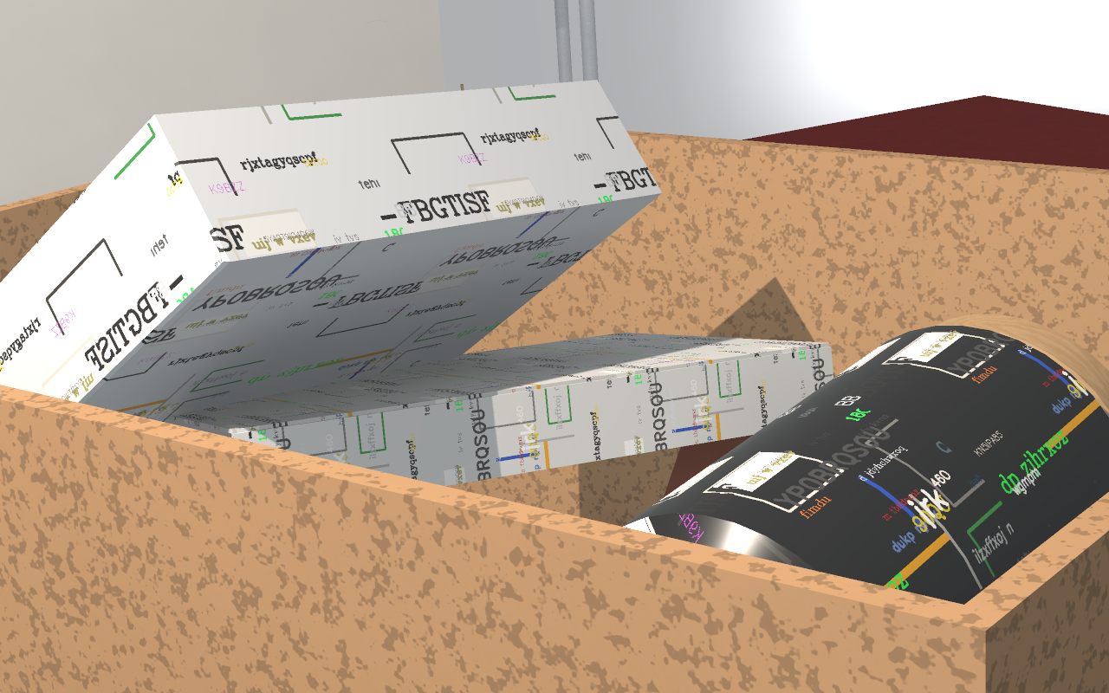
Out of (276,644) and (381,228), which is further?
(381,228)

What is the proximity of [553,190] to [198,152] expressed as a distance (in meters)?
0.116

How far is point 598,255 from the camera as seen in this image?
697mm

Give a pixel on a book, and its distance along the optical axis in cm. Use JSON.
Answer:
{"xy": [535, 405], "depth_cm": 51.3}

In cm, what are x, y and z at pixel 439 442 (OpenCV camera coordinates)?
(-2.9, 2.4, 50.1)

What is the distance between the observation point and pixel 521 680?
35.4 cm

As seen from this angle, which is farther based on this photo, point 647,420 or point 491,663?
point 647,420

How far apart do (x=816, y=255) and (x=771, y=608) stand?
0.338 meters

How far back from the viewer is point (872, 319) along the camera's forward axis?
63.5 cm

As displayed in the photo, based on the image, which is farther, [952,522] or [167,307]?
[167,307]

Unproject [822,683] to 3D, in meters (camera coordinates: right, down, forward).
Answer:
(0.042, 0.053, 0.312)

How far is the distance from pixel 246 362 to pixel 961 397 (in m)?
0.184

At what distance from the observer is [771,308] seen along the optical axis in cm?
65.8

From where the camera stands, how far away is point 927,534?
0.406 meters

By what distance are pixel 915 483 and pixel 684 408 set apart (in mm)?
125

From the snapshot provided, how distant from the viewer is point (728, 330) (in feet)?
2.202

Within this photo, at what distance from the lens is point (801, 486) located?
1.335 feet

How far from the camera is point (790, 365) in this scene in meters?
0.548
